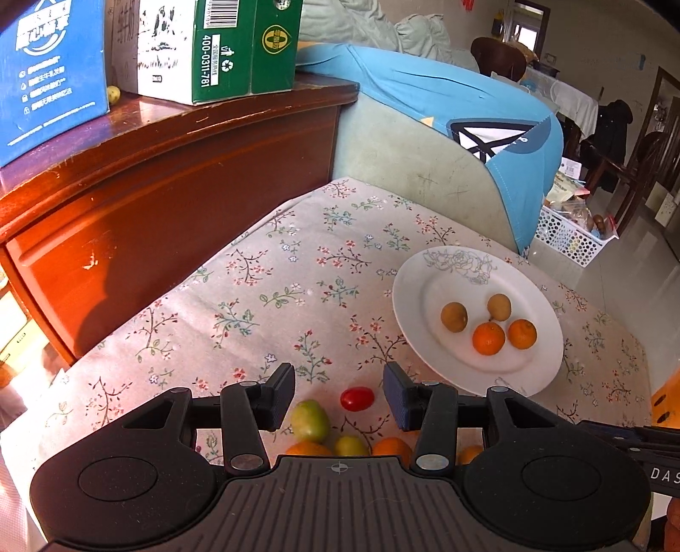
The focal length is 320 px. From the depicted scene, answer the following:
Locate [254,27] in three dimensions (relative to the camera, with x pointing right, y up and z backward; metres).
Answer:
(-0.075, 0.230, -0.195)

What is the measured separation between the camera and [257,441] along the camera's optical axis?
69 mm

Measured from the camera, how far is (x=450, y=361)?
0.27 metres

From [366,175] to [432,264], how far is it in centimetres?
20.4

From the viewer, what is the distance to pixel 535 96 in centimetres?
131.8

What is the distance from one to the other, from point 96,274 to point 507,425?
0.30 m

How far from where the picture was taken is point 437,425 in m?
0.08

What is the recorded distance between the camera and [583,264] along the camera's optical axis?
1056 mm

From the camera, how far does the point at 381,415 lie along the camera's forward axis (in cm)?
23.7

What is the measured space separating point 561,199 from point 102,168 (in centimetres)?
133.8

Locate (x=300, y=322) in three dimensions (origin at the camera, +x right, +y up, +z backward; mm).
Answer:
(-37, -27, -293)

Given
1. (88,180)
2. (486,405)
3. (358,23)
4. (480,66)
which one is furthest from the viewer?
(480,66)

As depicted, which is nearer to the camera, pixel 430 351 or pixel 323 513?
pixel 323 513

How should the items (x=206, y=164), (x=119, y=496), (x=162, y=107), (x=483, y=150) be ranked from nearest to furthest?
(x=119, y=496), (x=162, y=107), (x=206, y=164), (x=483, y=150)

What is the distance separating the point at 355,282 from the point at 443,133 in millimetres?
235

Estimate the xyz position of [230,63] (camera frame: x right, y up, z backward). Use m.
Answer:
(-0.095, 0.196, -0.207)

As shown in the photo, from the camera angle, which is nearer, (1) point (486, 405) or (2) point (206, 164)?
(1) point (486, 405)

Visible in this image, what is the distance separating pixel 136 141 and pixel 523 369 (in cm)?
39.2

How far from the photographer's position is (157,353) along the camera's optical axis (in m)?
0.24

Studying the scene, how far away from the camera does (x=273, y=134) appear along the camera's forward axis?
1.066ft

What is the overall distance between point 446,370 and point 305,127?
32.8cm

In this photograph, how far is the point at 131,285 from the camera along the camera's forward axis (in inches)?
10.13

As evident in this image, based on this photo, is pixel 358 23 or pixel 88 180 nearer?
pixel 88 180
